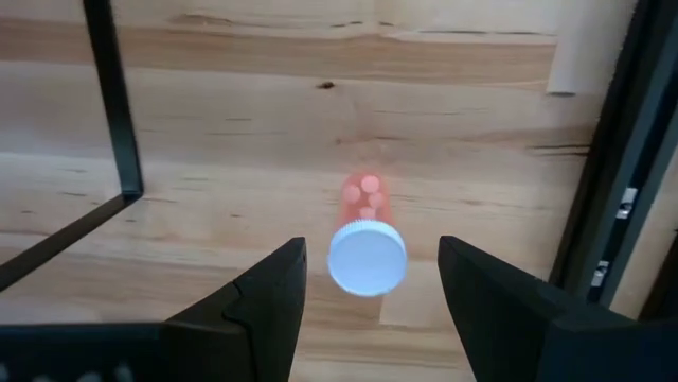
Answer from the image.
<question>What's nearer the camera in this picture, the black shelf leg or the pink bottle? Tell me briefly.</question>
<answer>The pink bottle, it seems.</answer>
